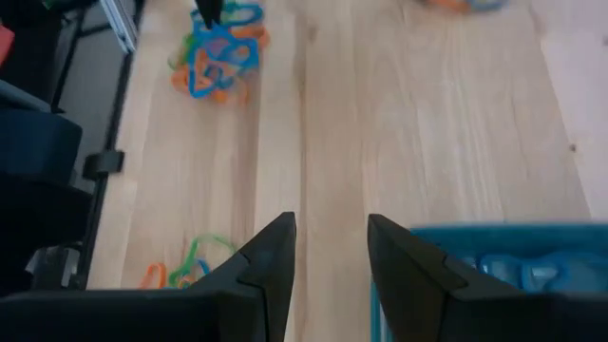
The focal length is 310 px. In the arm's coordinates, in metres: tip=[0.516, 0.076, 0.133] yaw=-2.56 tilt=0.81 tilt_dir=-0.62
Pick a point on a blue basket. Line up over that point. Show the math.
Blue basket: at (494, 261)
Spot straight below the gripper: (384, 260)
Gap right in the picture ≈ 0.069 m
Gap up in the picture ≈ -0.003 m
Picture right, in the arm's axes = (cos(yaw), sin(yaw)) = (cos(-2.56), sin(-2.56)) = (-0.836, -0.549)
Picture up, in the arm's axes = (-sin(yaw), cos(yaw)) = (0.549, -0.836)
Move = gap right × picture right + gap up × picture up = 0.069 × (-0.836, -0.549) + (-0.003) × (0.549, -0.836) = (-0.059, -0.035) m
Target = tip + move = (0.516, 0.076) + (-0.059, -0.035) = (0.457, 0.041) m
Length of the move = √((-0.059)² + (-0.035)²) = 0.069 m
Lined up before moving (within 0.02 m)? 0.069 ≥ 0.02, so no
